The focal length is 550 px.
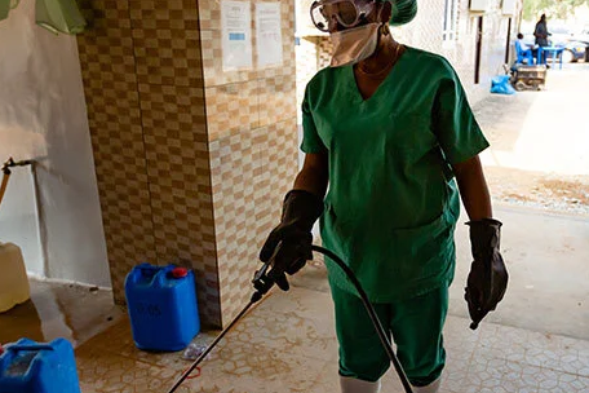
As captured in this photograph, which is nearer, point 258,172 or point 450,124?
point 450,124

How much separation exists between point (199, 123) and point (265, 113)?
0.52 m

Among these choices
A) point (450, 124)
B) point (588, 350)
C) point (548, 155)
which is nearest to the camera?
point (450, 124)

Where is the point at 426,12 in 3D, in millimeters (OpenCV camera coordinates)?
(1761, -2428, 7058)

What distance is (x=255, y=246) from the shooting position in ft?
10.5

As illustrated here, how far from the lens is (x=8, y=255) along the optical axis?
3469 mm

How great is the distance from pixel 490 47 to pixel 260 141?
995cm

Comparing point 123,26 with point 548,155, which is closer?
point 123,26

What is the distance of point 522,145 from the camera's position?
7.30 meters

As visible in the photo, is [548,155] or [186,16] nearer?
[186,16]

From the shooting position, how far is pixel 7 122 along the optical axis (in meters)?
3.64

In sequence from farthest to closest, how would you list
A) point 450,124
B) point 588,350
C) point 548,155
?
point 548,155 → point 588,350 → point 450,124

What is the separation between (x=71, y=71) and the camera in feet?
10.5

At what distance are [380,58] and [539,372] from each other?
1773 mm

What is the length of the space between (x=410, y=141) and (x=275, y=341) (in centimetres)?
173

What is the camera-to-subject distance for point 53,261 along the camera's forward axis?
3786 millimetres

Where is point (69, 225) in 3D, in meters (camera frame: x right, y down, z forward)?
(-1.32, 0.18, 3.61)

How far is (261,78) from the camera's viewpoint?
3077 millimetres

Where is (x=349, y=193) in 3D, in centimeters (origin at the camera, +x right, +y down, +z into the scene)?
(17, -1, 159)

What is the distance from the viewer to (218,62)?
2.76 meters

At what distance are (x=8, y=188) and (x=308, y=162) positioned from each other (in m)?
2.71

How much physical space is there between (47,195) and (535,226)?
137 inches

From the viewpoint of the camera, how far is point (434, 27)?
7.42 m
